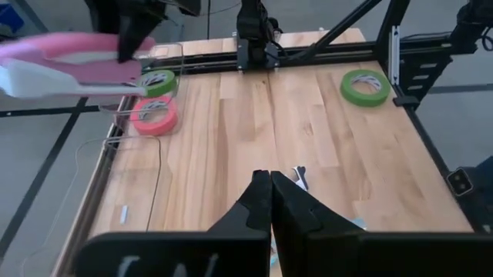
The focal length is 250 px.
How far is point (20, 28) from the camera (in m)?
2.637
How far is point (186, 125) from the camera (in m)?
0.643
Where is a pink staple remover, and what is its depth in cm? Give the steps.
Pixel: (55, 64)
Edges: (71, 32), (72, 94)
Apparent span = √((72 - 71)² + (94 - 32)²) = 62 px
Real span ≈ 6.3 cm
Distance = focal length × real span / apparent span = 250 × 6.3 / 62 = 25.4 cm
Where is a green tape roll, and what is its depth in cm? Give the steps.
Pixel: (370, 77)
Edges: (342, 81), (388, 95)
Apparent span = √((388 - 342)² + (95 - 81)²) = 48 px
Real span ≈ 11.9 cm
Distance = focal length × real span / apparent span = 250 × 11.9 / 48 = 62.0 cm
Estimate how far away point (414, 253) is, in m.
0.035
